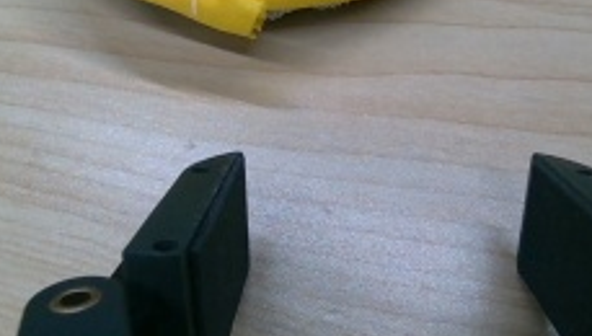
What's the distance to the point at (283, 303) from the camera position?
0.105m.
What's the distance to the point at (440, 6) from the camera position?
0.140m.
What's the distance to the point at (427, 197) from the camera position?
0.113m.
